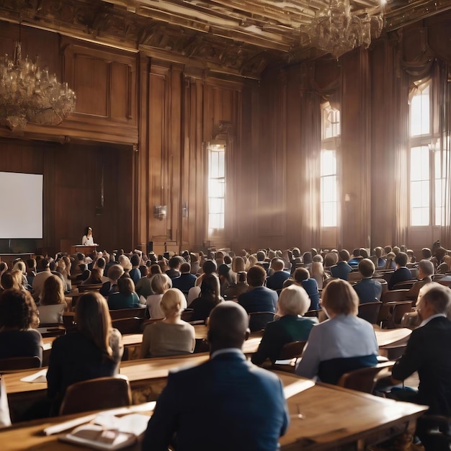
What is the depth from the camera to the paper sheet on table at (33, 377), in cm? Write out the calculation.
Opposite edges: (20, 379), (46, 378)
Physical size across the view ~ 13.5 cm
Size in the image = sqrt((46 - 20)**2 + (379 - 378)**2) = 26 px
Focal length ~ 590 px
Distance from the camera = focal length * physical size / size in the image = 590 * 13.5 / 26 = 306.3 cm
